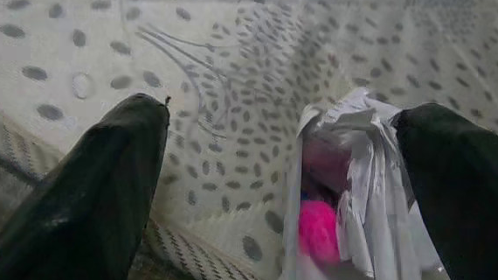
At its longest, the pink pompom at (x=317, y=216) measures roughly 1.7 cm.
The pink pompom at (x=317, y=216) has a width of 1.1 cm.
